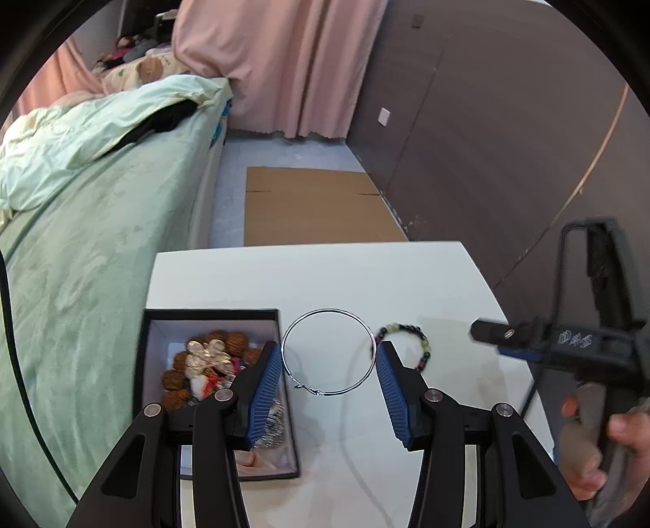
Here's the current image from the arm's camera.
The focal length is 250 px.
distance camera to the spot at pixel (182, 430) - 6cm
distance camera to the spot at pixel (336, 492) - 15cm
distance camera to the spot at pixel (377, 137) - 119cm
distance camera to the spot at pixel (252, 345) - 19cm
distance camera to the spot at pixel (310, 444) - 17cm
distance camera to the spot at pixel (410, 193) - 100cm
